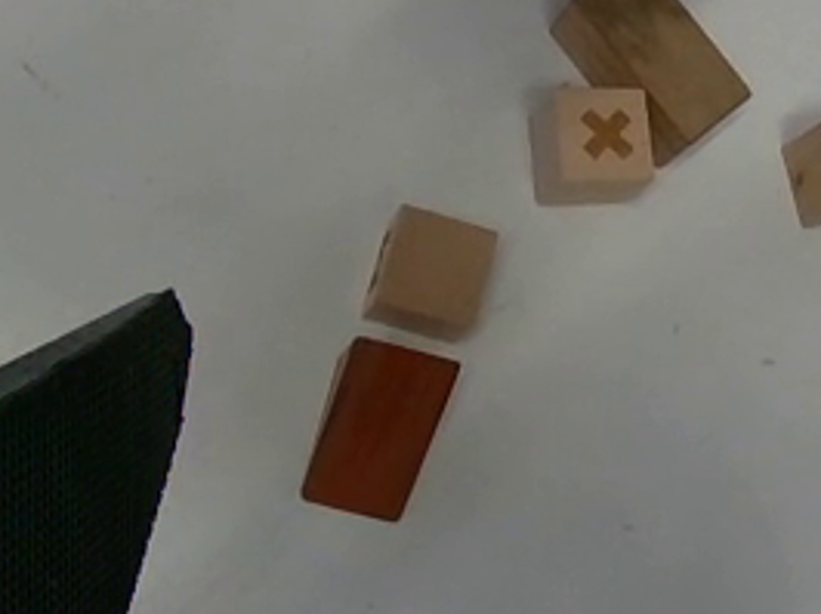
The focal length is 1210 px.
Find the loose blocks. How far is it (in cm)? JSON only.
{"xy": [433, 269], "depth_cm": 34.2}
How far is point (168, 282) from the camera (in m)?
0.348
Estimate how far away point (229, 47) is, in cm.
37.1
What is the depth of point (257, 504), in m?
0.339
